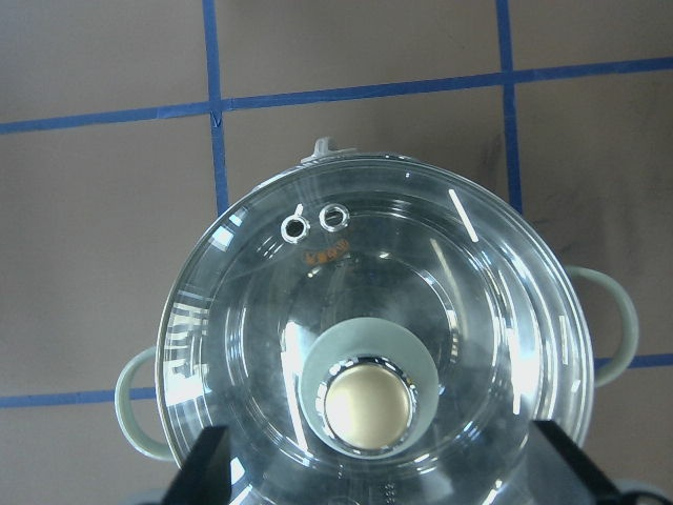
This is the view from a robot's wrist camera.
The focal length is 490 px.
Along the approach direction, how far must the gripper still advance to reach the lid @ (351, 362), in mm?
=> 57
